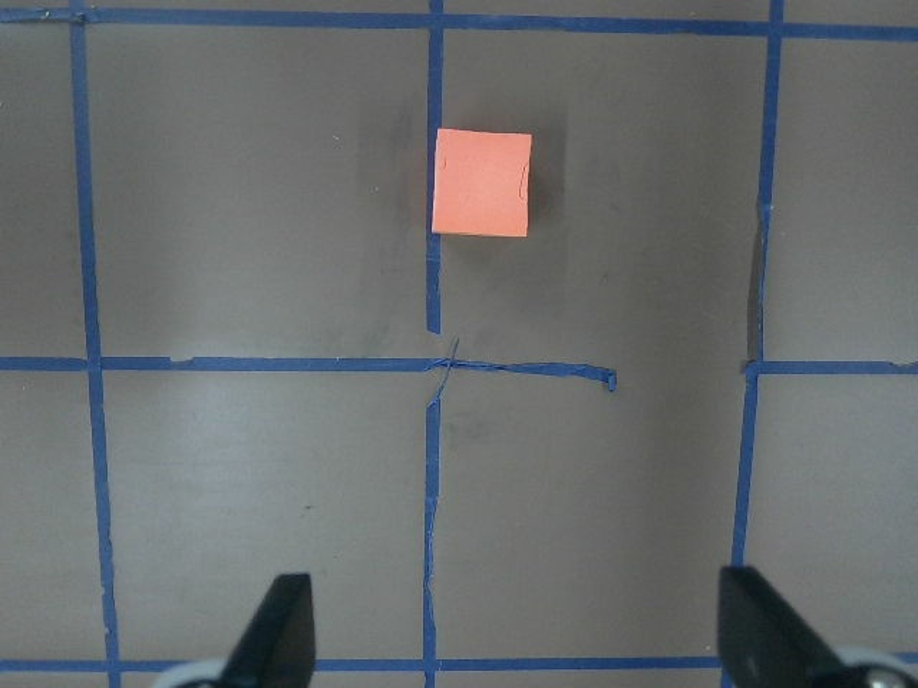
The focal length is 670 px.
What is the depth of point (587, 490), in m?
0.505
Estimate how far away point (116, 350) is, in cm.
47.9
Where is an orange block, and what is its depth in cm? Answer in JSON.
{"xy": [482, 168], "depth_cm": 42.1}
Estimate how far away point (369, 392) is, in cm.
48.9
